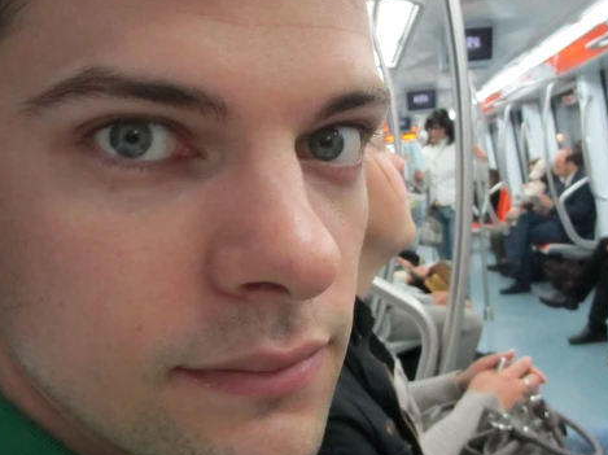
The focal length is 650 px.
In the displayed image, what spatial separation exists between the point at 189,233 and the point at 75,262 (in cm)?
8

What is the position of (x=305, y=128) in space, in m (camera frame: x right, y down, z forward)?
(0.00, -0.08, 0.50)

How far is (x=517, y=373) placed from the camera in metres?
1.53

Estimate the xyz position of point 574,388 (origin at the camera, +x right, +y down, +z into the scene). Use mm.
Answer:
(1446, 857, 3416)

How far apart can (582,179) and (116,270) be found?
19.1ft

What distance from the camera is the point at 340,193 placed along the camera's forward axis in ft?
1.84

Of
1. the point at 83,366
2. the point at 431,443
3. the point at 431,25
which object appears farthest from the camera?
the point at 431,25

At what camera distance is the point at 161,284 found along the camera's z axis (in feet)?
1.47

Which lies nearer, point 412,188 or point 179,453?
point 179,453

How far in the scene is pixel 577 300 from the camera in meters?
5.02

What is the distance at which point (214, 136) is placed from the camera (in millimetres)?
467

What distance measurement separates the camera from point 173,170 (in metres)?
0.47

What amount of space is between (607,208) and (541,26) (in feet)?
7.67

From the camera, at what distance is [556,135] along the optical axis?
8647mm

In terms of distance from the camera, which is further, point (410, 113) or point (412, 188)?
point (410, 113)

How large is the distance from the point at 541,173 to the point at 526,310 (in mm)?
2095

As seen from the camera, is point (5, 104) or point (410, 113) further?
point (410, 113)

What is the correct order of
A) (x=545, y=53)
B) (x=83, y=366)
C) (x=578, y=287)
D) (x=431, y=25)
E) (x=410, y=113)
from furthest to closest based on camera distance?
(x=410, y=113) → (x=545, y=53) → (x=431, y=25) → (x=578, y=287) → (x=83, y=366)

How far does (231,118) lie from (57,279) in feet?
0.54

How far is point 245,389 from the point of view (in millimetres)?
462

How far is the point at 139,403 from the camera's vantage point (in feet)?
1.48

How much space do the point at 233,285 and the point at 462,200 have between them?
3.54 feet

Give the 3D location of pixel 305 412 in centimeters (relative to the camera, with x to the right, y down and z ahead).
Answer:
(0, 14, 50)
